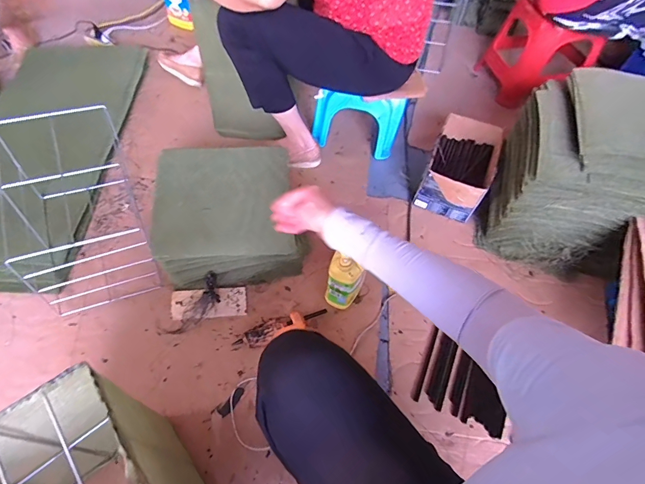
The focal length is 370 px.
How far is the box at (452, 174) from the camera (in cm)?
113.2
